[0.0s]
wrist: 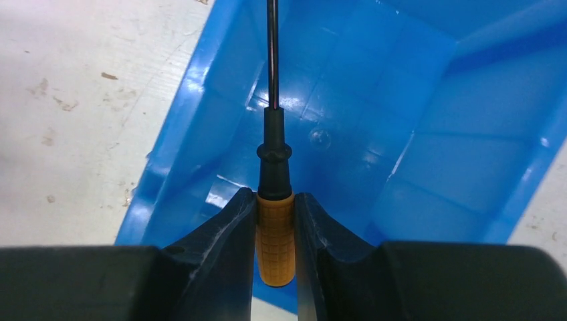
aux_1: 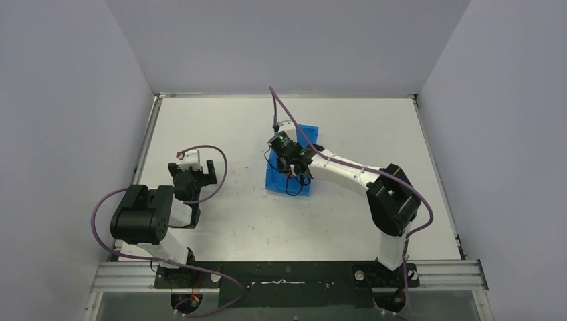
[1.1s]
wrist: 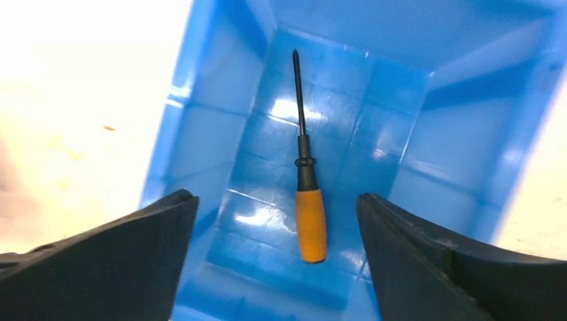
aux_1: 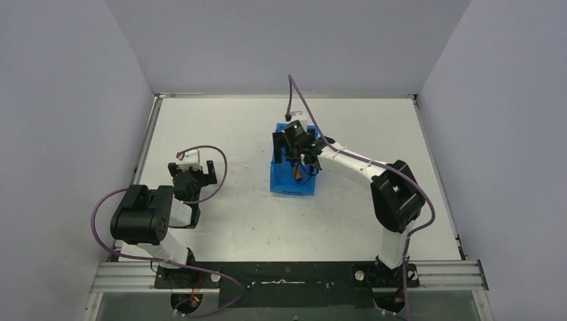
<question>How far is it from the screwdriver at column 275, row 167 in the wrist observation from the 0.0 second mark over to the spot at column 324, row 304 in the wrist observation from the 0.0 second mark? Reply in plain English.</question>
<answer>I'd say 6.6 centimeters.</answer>
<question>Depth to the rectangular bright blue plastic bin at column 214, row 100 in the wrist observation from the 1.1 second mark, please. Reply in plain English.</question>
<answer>Roughly 17.4 centimeters from the viewpoint.</answer>
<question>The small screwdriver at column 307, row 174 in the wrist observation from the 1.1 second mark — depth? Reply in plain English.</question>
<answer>I'd estimate 23.1 centimeters.</answer>
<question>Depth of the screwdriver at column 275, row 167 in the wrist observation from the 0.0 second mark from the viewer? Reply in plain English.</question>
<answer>Maybe 12.2 centimeters.</answer>
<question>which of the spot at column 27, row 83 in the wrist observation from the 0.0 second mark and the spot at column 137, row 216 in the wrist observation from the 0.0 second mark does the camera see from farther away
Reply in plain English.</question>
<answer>It would be the spot at column 27, row 83 in the wrist observation from the 0.0 second mark.</answer>
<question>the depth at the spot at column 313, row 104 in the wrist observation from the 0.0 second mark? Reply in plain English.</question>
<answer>Around 22.1 centimeters.</answer>
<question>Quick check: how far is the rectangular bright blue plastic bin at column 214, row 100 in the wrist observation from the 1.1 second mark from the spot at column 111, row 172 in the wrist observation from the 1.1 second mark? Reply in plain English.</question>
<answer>Around 14.6 centimeters, point to point.</answer>
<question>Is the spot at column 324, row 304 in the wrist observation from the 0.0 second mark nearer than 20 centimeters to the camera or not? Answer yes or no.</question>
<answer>Yes.</answer>
